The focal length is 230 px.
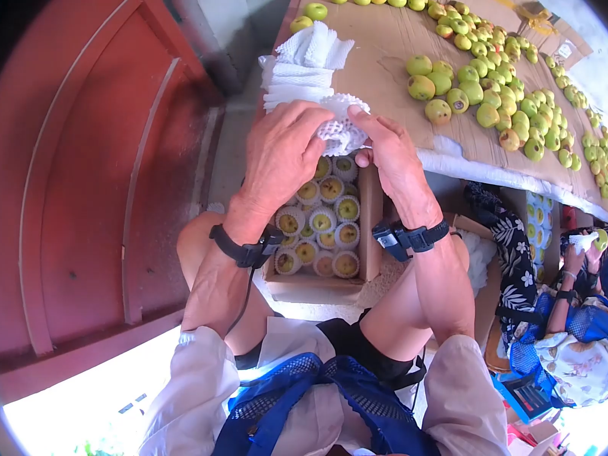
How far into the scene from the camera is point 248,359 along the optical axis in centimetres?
40.2

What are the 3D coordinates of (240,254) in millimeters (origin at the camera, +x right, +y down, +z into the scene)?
(-82, 34, 294)

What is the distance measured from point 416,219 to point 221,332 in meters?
0.328

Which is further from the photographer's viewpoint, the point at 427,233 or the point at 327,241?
the point at 327,241

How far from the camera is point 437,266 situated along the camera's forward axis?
0.912ft

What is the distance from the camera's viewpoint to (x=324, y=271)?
694 millimetres

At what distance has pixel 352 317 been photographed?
2.537 feet

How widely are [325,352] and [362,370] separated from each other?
0.300 feet

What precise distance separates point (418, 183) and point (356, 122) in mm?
107

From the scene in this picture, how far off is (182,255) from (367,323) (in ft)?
1.278

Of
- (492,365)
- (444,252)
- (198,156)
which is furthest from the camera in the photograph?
(198,156)

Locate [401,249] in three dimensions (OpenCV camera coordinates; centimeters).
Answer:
(14.2, 3.1, 31.9)

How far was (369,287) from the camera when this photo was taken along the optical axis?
784 mm

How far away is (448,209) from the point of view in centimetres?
69.2

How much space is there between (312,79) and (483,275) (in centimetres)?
78.1

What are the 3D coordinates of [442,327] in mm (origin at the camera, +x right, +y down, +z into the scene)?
(214, 154, 291)

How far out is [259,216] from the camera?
28.0cm

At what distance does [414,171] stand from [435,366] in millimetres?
274

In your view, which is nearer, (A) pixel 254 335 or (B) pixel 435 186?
(A) pixel 254 335

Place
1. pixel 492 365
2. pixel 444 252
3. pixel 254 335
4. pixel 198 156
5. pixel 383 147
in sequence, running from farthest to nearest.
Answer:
pixel 198 156 → pixel 492 365 → pixel 254 335 → pixel 444 252 → pixel 383 147

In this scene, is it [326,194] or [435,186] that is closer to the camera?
[326,194]

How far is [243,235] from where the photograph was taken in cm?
28.3

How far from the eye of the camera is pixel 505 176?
39.0 cm
